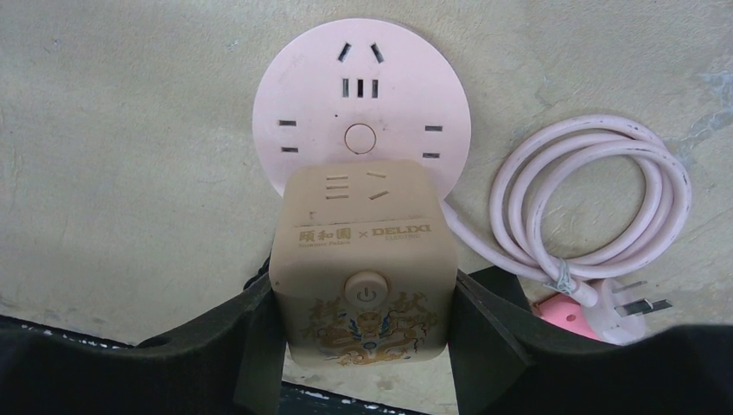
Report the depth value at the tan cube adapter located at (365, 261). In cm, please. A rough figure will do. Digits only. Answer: 11
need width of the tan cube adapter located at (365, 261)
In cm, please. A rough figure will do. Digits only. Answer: 5
